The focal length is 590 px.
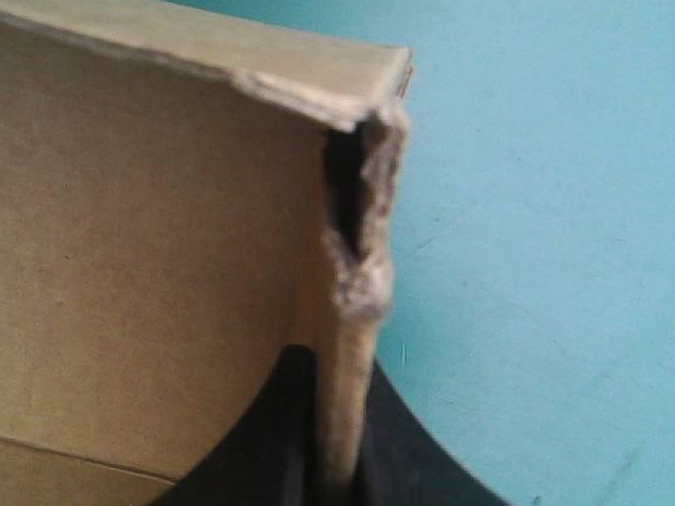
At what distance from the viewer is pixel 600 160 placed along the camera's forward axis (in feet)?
0.79

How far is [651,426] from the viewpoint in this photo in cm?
24.2

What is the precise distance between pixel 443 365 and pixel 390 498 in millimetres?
176

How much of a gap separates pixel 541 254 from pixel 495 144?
1.89 inches

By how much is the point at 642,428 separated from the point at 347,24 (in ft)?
0.66

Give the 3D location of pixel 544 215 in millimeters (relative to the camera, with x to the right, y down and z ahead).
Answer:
(83, -15, 241)

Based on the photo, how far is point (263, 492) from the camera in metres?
0.07

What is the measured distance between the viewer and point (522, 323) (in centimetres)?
24.2

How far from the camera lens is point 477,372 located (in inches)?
9.53

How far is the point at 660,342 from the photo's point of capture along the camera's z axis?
24.2 cm

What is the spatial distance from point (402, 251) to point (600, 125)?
93 mm

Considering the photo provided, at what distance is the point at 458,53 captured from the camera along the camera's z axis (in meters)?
0.24

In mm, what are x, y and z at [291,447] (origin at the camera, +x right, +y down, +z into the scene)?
(-6, 27, 82)

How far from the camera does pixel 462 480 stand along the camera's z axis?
0.248ft
